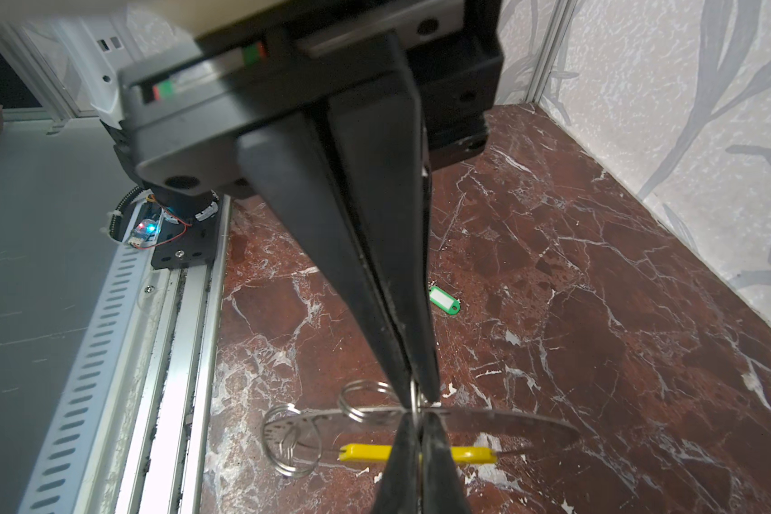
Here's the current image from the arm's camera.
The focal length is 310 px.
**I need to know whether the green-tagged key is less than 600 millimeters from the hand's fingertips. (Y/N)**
Y

